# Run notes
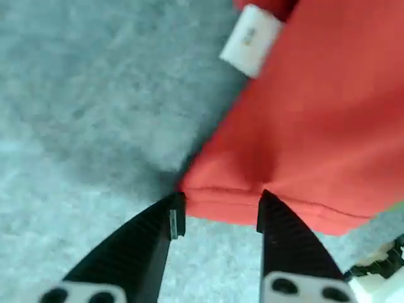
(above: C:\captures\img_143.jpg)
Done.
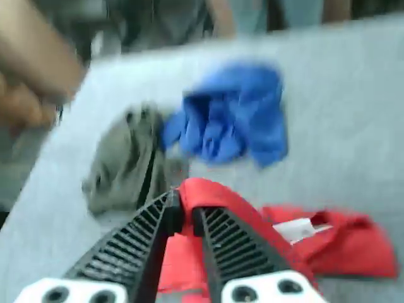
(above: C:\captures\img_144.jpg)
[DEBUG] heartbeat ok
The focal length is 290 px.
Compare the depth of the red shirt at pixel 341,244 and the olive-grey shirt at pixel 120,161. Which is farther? The olive-grey shirt
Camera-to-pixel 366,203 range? About 31.9 centimetres
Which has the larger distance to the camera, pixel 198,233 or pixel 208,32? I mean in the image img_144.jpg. Pixel 208,32
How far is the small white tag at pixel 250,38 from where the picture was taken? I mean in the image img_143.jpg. About 9.1 centimetres
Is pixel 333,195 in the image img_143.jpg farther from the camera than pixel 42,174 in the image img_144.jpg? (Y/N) N
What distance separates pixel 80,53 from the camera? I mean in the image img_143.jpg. About 8.2 centimetres
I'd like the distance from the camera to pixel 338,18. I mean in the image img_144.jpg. About 109.9 centimetres
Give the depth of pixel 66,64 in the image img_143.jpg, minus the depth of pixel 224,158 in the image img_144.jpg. -31.6 centimetres
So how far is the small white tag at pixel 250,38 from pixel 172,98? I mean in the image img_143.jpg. About 3.1 centimetres
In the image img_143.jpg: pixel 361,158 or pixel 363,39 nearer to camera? Pixel 363,39
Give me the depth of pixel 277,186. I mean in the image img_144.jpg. About 36.3 centimetres
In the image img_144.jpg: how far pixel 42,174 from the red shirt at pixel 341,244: About 47.6 centimetres
